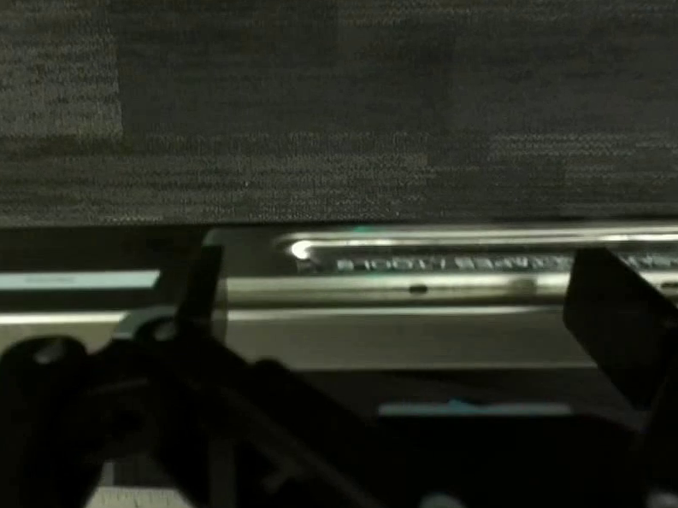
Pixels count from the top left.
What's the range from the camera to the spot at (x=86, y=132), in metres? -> 1.126m.
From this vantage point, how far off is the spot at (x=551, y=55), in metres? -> 1.130m.
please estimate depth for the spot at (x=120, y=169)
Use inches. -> 45.2in.
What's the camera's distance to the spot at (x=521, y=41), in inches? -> 44.1in.
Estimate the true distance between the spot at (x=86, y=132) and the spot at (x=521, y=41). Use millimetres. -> 797mm.
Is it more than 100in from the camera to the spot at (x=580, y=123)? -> No.
